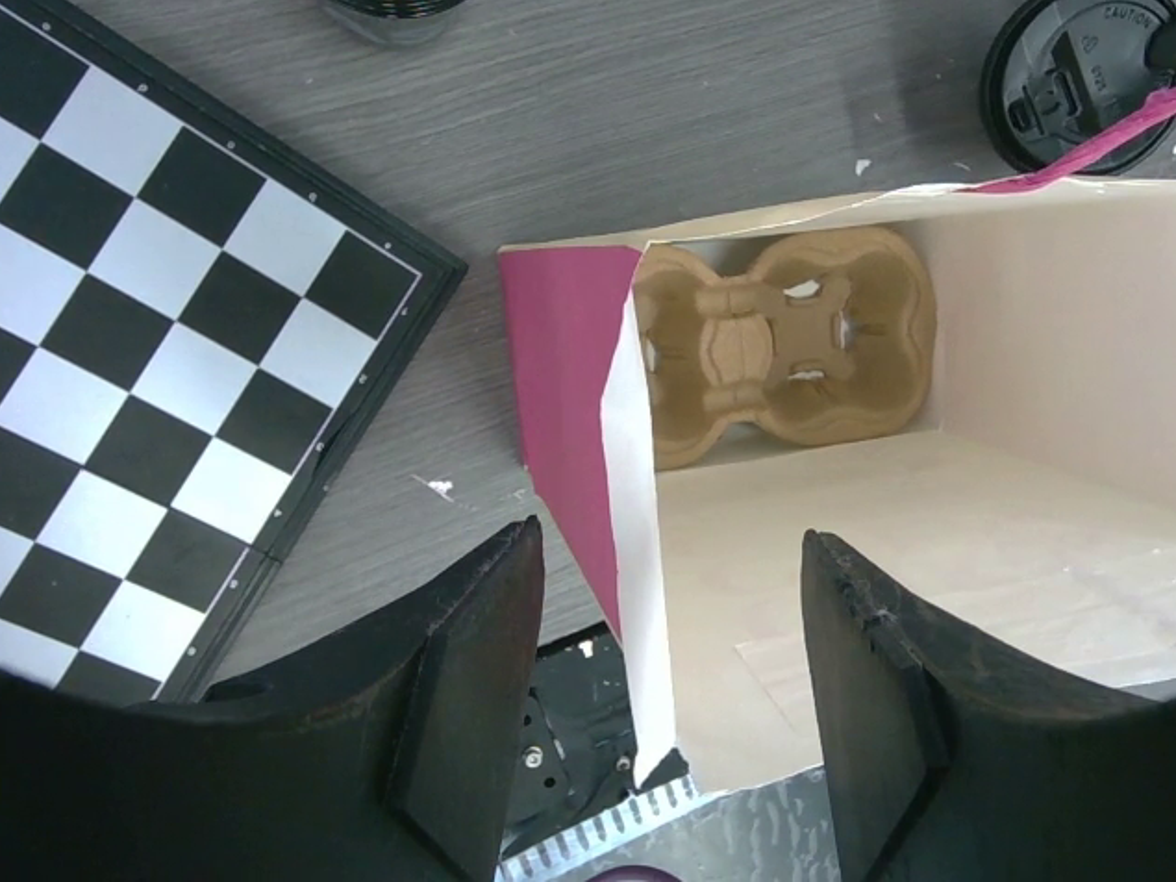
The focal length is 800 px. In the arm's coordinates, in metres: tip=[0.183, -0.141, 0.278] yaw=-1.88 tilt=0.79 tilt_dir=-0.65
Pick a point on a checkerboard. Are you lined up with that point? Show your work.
Checkerboard: pixel (167, 302)
Where the gripper would land, going straight down: (656, 527)
Offset right in the image ≈ -0.140 m
Offset up in the image ≈ 0.051 m
Image right, in the arm's axes = (cos(yaw), sin(yaw)) = (cos(-1.88), sin(-1.88)) = (-0.304, -0.953)
Image up, in the arm's axes = (-sin(yaw), cos(yaw)) = (0.953, -0.304)
Move = offset right × image right + offset up × image up = -0.140 × (-0.304, -0.953) + 0.051 × (0.953, -0.304) = (0.091, 0.118) m
New position = tip + move = (0.183, -0.141) + (0.091, 0.118) = (0.274, -0.023) m
Length of the move = √(0.091² + 0.118²) = 0.149 m
Lined up (within 0.02 m)? 0.149 ≥ 0.02, so no
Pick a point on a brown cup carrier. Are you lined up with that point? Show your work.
Brown cup carrier: pixel (789, 349)
Where the gripper would land, going straight down: (656, 527)
Offset right in the image ≈ 0.137 m
Offset up in the image ≈ 0.029 m
Image right, in the arm's axes = (cos(yaw), sin(yaw)) = (cos(-1.88), sin(-1.88)) = (-0.304, -0.953)
Image up, in the arm's axes = (-sin(yaw), cos(yaw)) = (0.953, -0.304)
Move = offset right × image right + offset up × image up = 0.137 × (-0.304, -0.953) + 0.029 × (0.953, -0.304) = (-0.014, -0.139) m
New position = tip + move = (0.183, -0.141) + (-0.014, -0.139) = (0.169, -0.280) m
Length of the move = √((-0.014)² + (-0.139)²) = 0.140 m
Lined up (within 0.02 m)? 0.140 ≥ 0.02, so no
